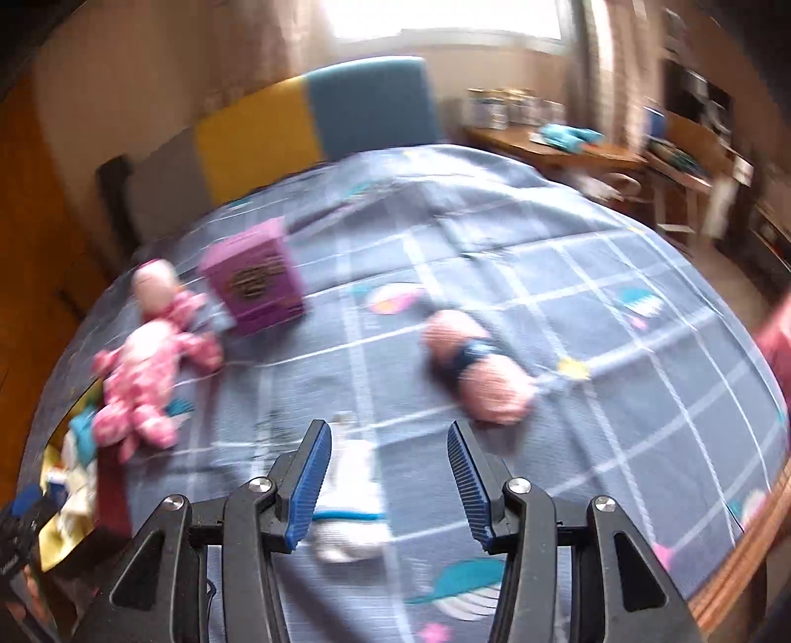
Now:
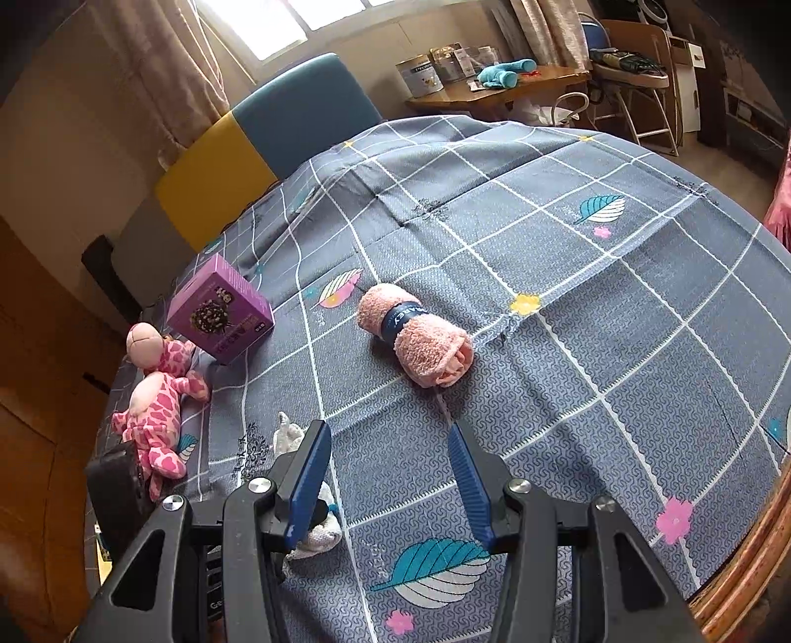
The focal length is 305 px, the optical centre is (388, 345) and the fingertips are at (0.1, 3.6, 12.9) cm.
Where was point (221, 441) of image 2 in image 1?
[231, 421]
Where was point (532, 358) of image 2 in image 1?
[576, 416]
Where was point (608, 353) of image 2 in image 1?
[631, 425]
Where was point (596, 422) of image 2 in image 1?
[616, 477]
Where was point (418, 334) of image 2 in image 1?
[492, 372]
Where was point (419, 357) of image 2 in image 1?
[489, 394]
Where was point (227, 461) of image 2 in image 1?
[239, 446]
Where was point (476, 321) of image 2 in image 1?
[531, 370]
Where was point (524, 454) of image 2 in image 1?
[561, 492]
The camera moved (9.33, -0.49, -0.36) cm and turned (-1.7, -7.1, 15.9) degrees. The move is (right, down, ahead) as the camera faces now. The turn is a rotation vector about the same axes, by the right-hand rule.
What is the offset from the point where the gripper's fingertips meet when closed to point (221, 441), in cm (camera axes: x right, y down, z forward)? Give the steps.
Same point in image 1: (231, 421)
Lens distortion: too large to triangulate
Estimated depth: about 30.0 cm
Right of the camera: about -19.2 cm
Down from the camera: about 11.0 cm
From the fingertips = (right, down, depth) - fingertips = (-19.2, 11.0, 30.0) - (0.1, 3.6, 12.9) = (-19.3, 7.4, 17.1) cm
If I closed now, would that point be between the fingertips? no
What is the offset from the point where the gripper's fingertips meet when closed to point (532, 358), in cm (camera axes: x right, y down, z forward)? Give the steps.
Same point in image 1: (576, 416)
Lens distortion: too large to triangulate
Estimated depth: about 20.6 cm
Right of the camera: about 10.5 cm
Down from the camera: about 1.0 cm
From the fingertips = (right, down, depth) - fingertips = (10.5, 1.0, 20.6) - (0.1, 3.6, 12.9) = (10.4, -2.6, 7.7) cm
If I closed now, would that point be between the fingertips? no
